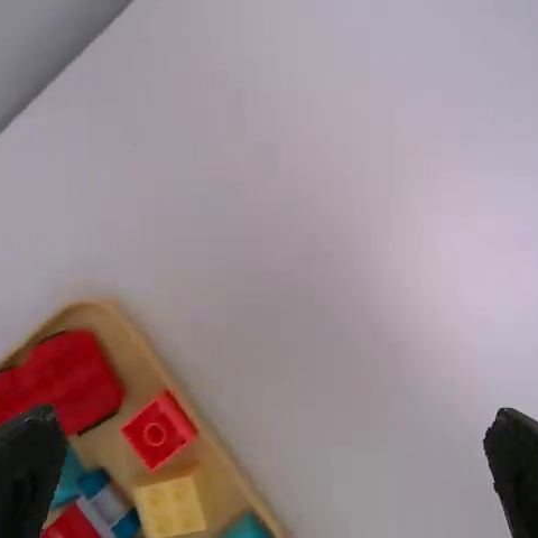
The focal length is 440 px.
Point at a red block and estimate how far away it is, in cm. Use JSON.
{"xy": [158, 432], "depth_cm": 25.6}
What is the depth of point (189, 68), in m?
0.270
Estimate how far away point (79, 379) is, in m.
0.260
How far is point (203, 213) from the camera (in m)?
0.270
